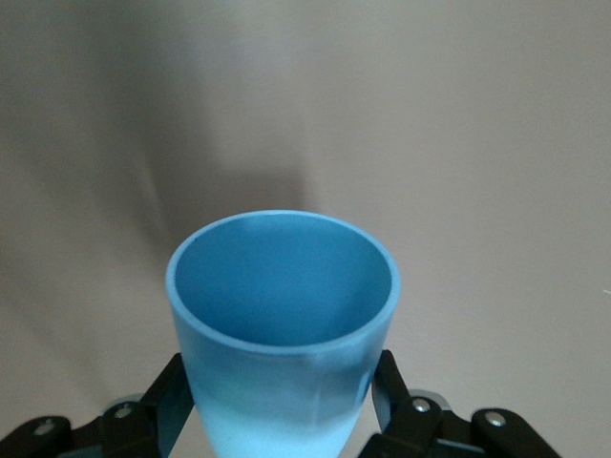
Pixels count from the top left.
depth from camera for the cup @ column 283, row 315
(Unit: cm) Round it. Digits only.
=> 18
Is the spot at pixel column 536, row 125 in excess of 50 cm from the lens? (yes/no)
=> No.
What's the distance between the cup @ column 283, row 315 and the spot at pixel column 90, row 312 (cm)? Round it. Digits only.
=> 11
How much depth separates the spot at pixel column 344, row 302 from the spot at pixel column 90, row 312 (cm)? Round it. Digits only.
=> 4
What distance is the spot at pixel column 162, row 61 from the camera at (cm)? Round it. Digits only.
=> 19
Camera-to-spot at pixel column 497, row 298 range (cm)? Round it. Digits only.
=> 24
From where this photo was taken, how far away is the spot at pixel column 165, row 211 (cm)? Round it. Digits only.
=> 20
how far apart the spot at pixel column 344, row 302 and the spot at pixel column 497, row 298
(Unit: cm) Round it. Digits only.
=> 13
